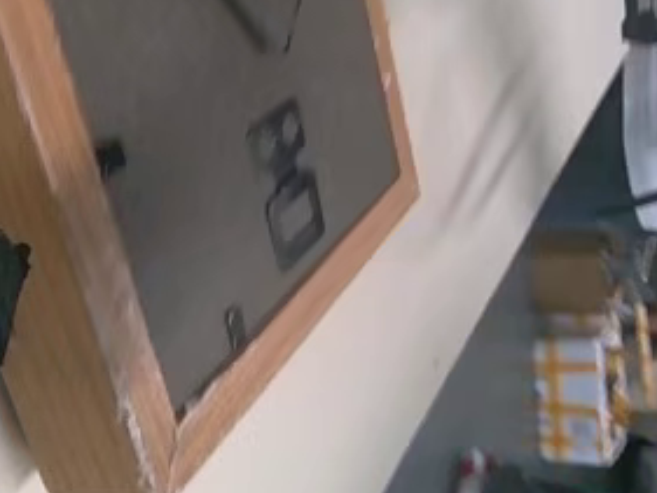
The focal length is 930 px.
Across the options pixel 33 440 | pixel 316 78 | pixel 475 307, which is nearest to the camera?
pixel 33 440

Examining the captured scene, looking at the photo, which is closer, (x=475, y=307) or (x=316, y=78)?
(x=316, y=78)

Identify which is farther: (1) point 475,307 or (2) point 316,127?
(1) point 475,307

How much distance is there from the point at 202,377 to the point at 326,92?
0.07 meters

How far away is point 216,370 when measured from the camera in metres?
0.14

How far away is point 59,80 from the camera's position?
107 mm

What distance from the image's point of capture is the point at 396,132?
0.20m

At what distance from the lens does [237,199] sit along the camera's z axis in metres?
0.14

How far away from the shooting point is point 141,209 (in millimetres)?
121

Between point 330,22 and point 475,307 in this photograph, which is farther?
point 475,307

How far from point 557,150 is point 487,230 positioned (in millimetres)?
111

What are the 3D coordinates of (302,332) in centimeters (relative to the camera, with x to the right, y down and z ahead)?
(-0.5, 1.5, 16.4)

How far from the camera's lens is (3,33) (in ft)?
0.33

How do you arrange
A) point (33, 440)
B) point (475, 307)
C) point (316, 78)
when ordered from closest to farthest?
1. point (33, 440)
2. point (316, 78)
3. point (475, 307)

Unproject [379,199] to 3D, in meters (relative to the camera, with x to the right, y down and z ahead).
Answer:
(0.011, -0.010, 0.196)

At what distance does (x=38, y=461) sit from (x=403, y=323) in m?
0.16

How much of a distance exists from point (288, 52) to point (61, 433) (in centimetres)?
7.6

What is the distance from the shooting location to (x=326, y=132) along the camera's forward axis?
0.573 feet

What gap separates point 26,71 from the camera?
0.10m

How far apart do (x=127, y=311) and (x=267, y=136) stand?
47 millimetres

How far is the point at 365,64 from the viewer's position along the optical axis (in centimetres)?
19.2

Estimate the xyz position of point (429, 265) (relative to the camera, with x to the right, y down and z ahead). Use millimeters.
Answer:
(31, 6, 295)

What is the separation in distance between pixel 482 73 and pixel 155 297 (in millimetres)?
244
